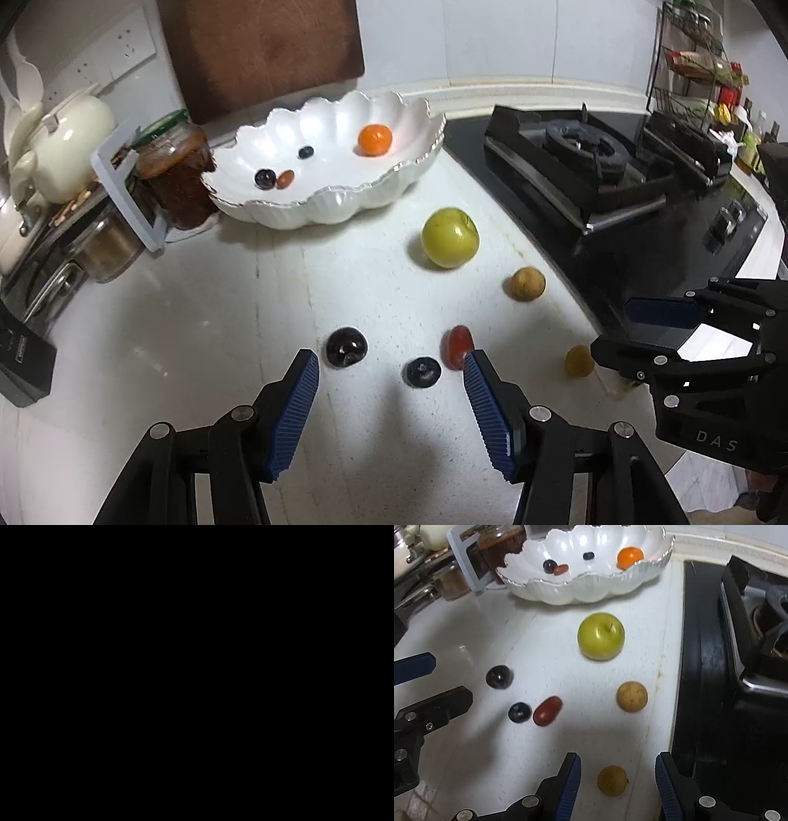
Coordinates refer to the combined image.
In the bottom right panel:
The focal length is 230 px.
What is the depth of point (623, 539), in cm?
38.0
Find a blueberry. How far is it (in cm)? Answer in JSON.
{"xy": [519, 712], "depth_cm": 20.1}
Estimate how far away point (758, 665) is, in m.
0.171
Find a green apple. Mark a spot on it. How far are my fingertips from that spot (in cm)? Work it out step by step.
Where the fingertips would meet: pixel (619, 759), depth ~ 12.9 cm
Green apple: pixel (600, 636), depth ~ 21.0 cm
Ahead = object depth - fingertip depth = 21.0 - 12.9 = 8.1 cm
Right of the fingertips ~ -1.7 cm
Down from the fingertips ~ -9.2 cm
Straight-line distance = sqrt(ahead**2 + right**2 + down**2) = sqrt(8.1**2 + (-1.7)**2 + (-9.2)**2) = 12.4 cm
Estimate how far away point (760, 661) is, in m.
0.168
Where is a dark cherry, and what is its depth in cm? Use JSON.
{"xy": [499, 676], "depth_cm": 22.1}
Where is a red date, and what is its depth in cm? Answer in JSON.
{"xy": [547, 710], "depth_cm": 19.8}
